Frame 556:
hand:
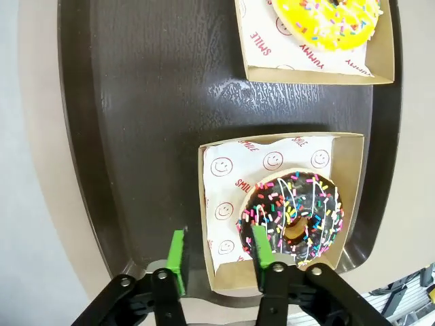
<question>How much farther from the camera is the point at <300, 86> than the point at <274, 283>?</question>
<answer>Just about 100 mm.</answer>
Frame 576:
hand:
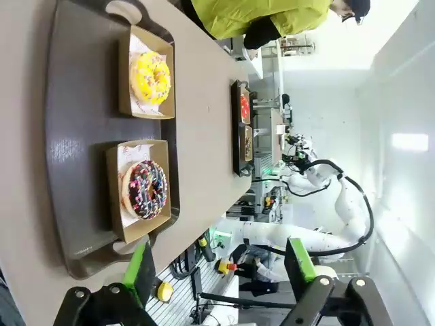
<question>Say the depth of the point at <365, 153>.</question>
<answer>I'd say 4091 mm.</answer>
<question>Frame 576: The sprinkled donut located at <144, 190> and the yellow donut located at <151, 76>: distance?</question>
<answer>That's roughly 178 mm.</answer>
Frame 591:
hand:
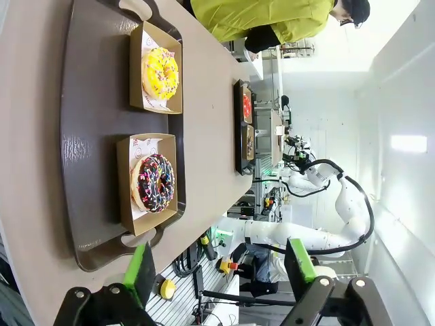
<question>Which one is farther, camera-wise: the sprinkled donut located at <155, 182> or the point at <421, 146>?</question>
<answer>The point at <421, 146>.</answer>
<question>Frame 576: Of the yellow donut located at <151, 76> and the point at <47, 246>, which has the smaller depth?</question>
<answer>That would be the point at <47, 246>.</answer>
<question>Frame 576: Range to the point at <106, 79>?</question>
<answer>The depth is 323 mm.</answer>
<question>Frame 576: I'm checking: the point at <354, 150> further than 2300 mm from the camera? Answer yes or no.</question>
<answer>yes</answer>
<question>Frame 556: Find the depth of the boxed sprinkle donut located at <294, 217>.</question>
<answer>188 mm, roughly.</answer>
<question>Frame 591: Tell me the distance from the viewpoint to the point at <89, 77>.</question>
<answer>Maybe 279 mm.</answer>
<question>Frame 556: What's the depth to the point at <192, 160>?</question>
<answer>The point at <192, 160> sits about 207 mm away.</answer>
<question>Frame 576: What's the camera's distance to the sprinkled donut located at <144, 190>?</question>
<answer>Roughly 359 mm from the viewpoint.</answer>
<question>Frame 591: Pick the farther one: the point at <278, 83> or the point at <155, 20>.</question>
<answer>The point at <278, 83> is further away.</answer>
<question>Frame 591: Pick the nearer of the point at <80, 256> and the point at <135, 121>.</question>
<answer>Pretty sure it's the point at <80, 256>.</answer>
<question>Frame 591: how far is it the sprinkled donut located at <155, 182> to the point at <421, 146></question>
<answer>About 2990 mm apart.</answer>
